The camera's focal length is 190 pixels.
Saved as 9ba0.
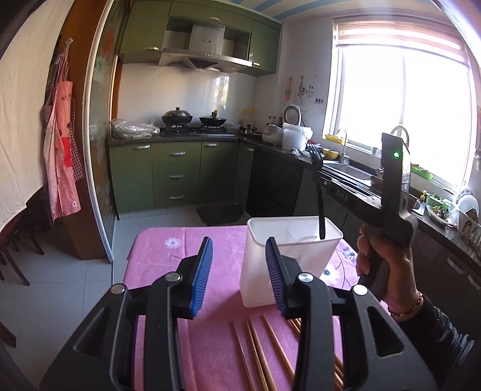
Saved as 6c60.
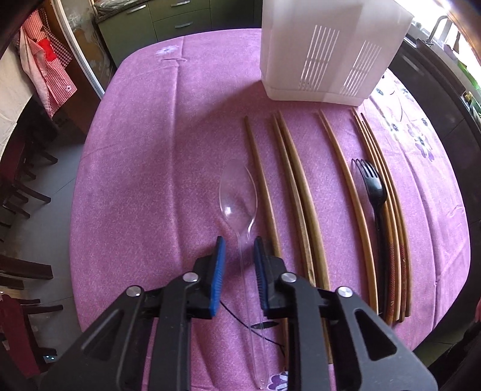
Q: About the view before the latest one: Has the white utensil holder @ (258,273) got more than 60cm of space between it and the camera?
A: no
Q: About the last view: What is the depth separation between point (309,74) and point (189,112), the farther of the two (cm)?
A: about 3.3cm
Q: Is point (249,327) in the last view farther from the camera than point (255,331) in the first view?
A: no
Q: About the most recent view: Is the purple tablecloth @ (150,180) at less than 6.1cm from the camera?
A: no
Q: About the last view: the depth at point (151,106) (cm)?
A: about 17.9cm
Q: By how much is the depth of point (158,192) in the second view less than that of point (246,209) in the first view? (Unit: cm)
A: 175.7cm
